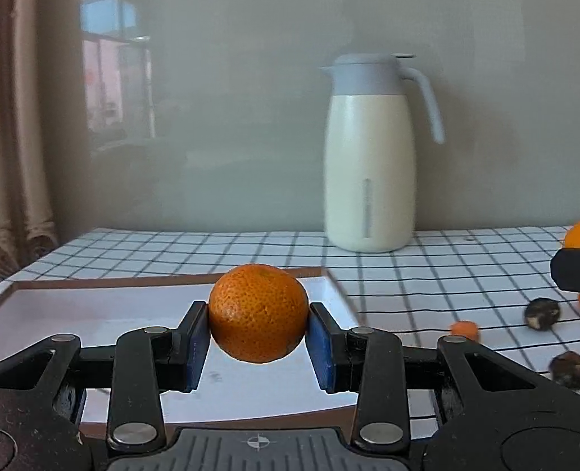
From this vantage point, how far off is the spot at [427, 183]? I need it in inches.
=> Around 25.8 inches.
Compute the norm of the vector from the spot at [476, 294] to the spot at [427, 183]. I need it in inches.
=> approx 10.5 inches
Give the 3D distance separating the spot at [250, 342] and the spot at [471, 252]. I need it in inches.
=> 19.8 inches or so.
